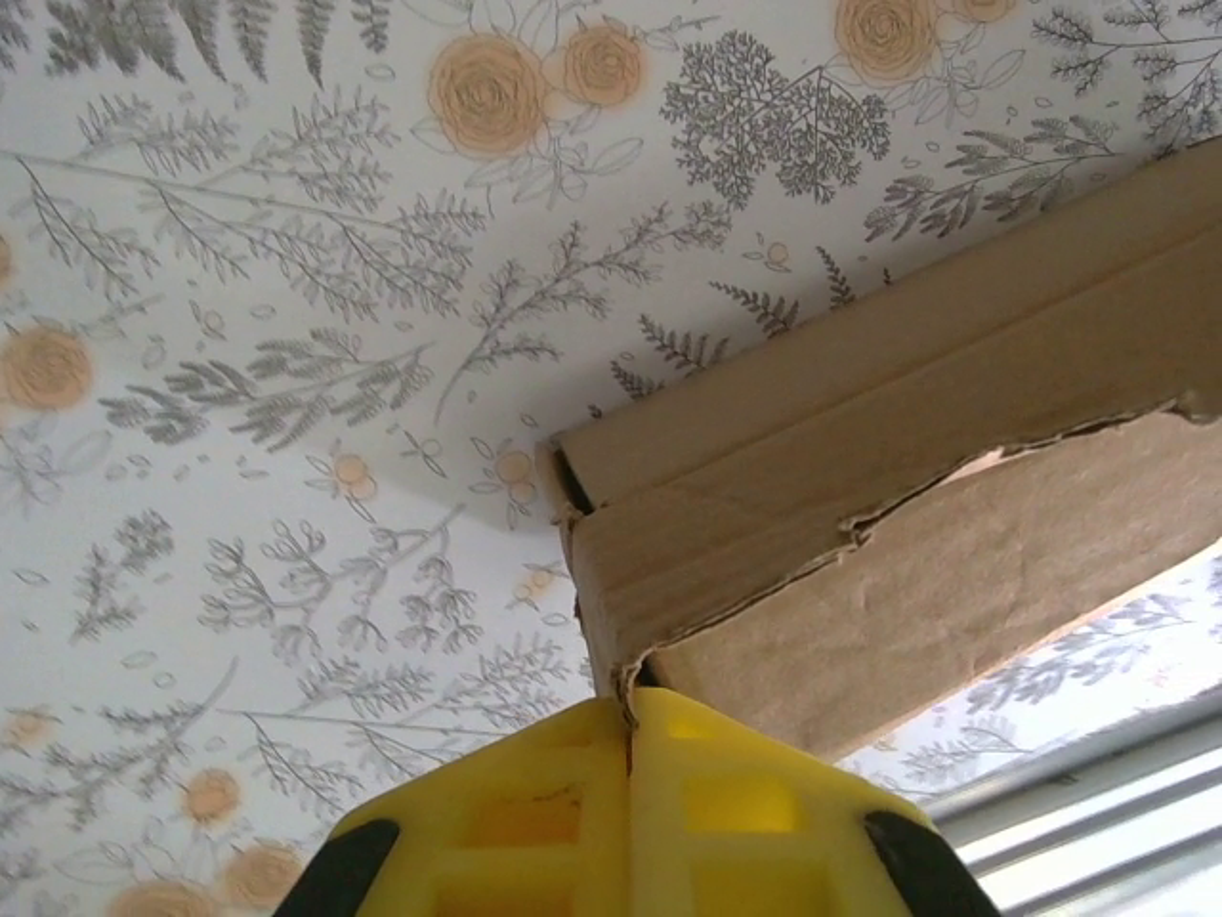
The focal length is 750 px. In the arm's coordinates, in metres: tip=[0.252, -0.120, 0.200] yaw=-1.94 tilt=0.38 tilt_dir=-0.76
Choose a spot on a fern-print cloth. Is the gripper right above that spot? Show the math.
Fern-print cloth: pixel (337, 249)
Going straight down, the gripper lands at: (551, 506)
Error right in the picture ≈ -0.072 m
Error up in the picture ≈ 0.091 m
Picture right, in the arm's axes = (cos(yaw), sin(yaw)) = (cos(-1.94), sin(-1.94)) = (-0.361, -0.933)
Picture up, in the arm's axes = (-sin(yaw), cos(yaw)) = (0.933, -0.361)
Move = error right × picture right + error up × picture up = -0.072 × (-0.361, -0.933) + 0.091 × (0.933, -0.361) = (0.111, 0.034) m
Target = tip + move = (0.252, -0.120) + (0.111, 0.034) = (0.363, -0.086) m
Distance to move = √(0.111² + 0.034²) = 0.116 m
Lined up (within 0.02 m)? 0.116 ≥ 0.02, so no
